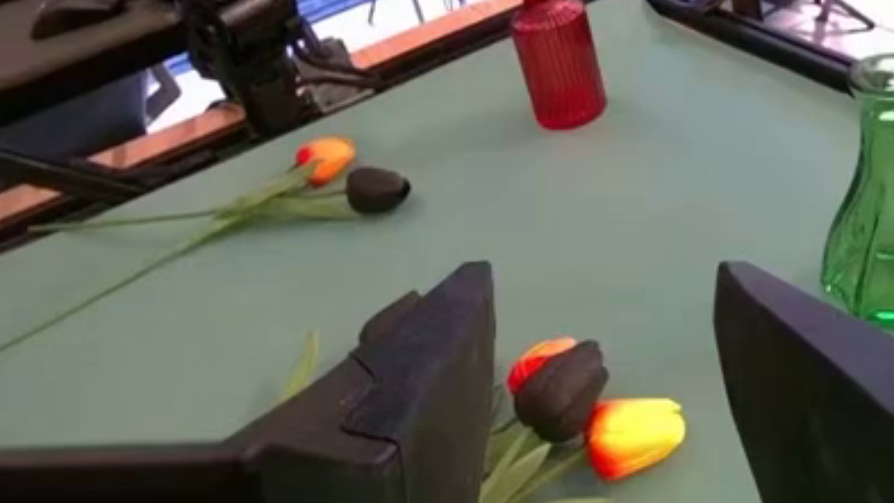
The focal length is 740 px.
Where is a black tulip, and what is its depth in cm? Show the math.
Pixel: (378, 187)
Endpoints: (346, 191), (408, 191)
Apparent size = 408 - 346 = 62 px
Physical size ≈ 4.6 cm
Distance from the camera = focal length · physical size / apparent size = 740 · 4.6 / 62 = 54.9 cm
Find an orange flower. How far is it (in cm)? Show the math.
Pixel: (635, 426)
Endpoints: (587, 443), (682, 435)
Apparent size = √((682 - 587)² + (443 - 435)²) = 95 px
Physical size ≈ 4.2 cm
Distance from the camera = focal length · physical size / apparent size = 740 · 4.2 / 95 = 32.7 cm
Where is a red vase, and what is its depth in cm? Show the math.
Pixel: (549, 26)
Endpoints: (519, 52), (589, 32)
Apparent size = √((589 - 519)² + (52 - 32)²) = 73 px
Physical size ≈ 5.4 cm
Distance from the camera = focal length · physical size / apparent size = 740 · 5.4 / 73 = 54.7 cm
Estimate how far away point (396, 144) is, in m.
0.624
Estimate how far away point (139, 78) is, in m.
1.023
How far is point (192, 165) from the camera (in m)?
0.647
